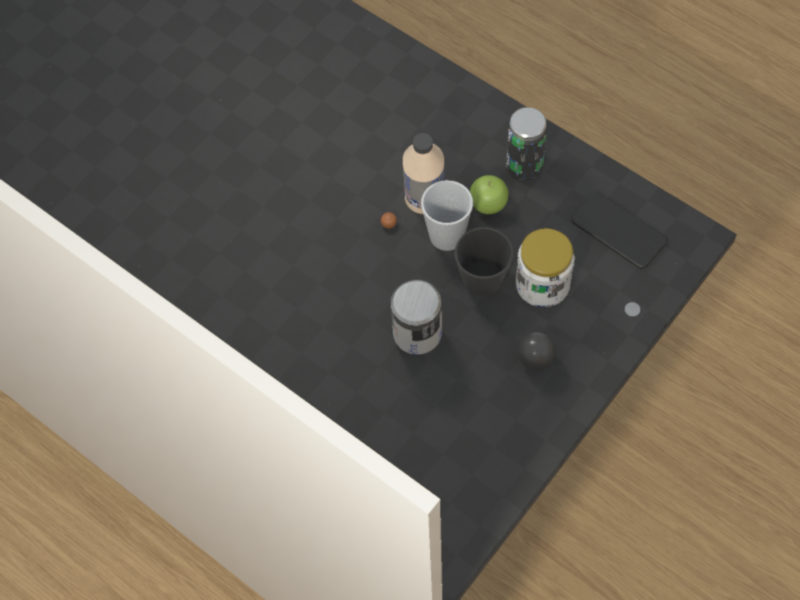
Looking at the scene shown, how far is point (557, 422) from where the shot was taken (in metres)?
2.077

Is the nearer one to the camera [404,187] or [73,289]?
[73,289]

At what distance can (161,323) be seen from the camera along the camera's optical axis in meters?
1.583

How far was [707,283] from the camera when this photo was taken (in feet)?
9.865

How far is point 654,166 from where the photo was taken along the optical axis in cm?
314.6

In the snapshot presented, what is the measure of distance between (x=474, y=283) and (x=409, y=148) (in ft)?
0.760

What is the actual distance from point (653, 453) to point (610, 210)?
30.56 inches

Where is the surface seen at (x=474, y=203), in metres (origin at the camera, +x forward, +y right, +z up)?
(2.215, 0.118, 0.152)

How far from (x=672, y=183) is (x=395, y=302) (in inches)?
49.67

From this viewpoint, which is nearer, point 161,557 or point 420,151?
point 420,151

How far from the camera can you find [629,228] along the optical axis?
2.214 meters

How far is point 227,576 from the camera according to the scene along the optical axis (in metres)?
2.748

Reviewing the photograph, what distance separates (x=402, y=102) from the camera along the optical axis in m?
2.348

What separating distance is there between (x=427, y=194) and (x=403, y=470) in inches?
16.78

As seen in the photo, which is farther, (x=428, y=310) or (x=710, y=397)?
(x=710, y=397)

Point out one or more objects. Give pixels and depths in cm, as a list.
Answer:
- jar (526, 143): 217.2 cm

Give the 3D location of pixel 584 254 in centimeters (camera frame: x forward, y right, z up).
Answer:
(220.5, 29.0, 7.2)

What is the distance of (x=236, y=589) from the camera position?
273.5 cm
